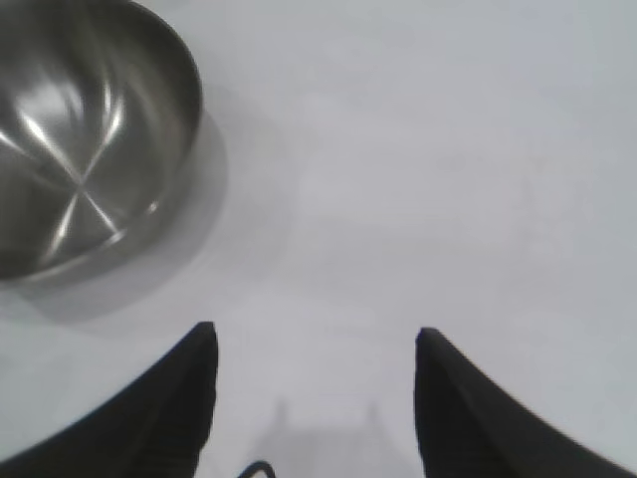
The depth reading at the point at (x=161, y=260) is 34.0 cm.
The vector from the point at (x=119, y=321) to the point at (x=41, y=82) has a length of 19.1 cm.
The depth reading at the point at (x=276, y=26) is 42.6 cm.
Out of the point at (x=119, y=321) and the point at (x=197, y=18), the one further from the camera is the point at (x=197, y=18).
